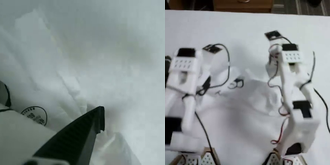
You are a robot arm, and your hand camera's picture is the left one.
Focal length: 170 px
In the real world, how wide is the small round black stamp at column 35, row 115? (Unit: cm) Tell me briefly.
Somewhere near 1.7 centimeters.
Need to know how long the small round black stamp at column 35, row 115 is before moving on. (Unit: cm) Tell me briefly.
Estimated 2.4 centimeters.
